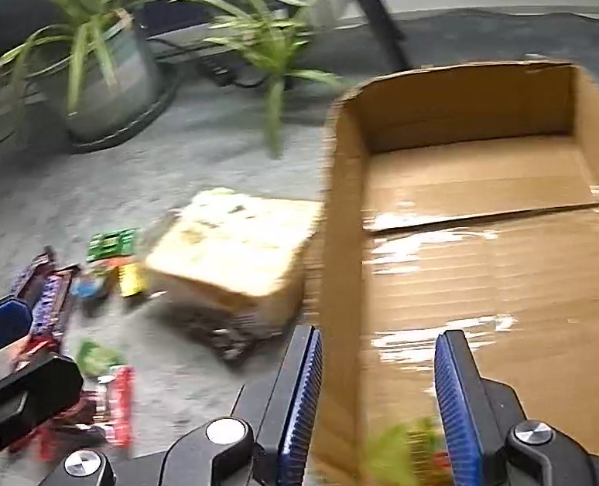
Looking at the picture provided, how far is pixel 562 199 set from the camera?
269 mm

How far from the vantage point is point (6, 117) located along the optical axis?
0.689 meters

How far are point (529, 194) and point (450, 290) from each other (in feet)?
0.286

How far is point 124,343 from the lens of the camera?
0.313 metres

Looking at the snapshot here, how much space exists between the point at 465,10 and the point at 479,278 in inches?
13.62

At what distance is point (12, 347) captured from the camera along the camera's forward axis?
1.137 ft

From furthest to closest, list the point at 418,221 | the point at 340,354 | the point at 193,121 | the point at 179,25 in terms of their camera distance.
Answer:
the point at 179,25, the point at 193,121, the point at 418,221, the point at 340,354

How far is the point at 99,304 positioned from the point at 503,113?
0.331m

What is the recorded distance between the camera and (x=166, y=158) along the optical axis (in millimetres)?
435

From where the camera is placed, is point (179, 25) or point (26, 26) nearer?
point (179, 25)

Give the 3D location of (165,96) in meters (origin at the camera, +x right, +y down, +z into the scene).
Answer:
(-0.151, -0.157, 0.492)

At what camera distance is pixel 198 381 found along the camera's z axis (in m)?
0.278

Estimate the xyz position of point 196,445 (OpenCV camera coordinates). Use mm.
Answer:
(-19, 35, 77)

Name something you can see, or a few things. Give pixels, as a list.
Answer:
- green-yellow snack packet [401, 446]

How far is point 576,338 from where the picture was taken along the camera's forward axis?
0.216m

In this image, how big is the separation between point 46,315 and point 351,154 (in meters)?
0.259

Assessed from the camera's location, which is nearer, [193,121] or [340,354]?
[340,354]

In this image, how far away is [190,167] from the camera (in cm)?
41.4
